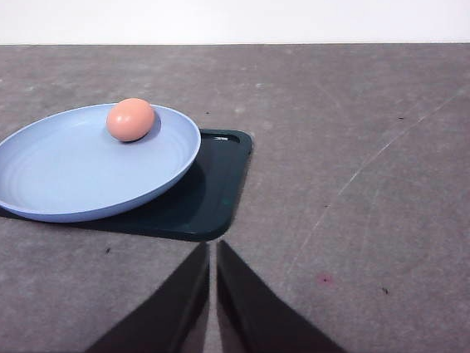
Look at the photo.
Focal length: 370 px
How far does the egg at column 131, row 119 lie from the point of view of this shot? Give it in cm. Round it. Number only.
39

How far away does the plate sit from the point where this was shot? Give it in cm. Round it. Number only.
37

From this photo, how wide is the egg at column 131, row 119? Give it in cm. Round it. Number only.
5

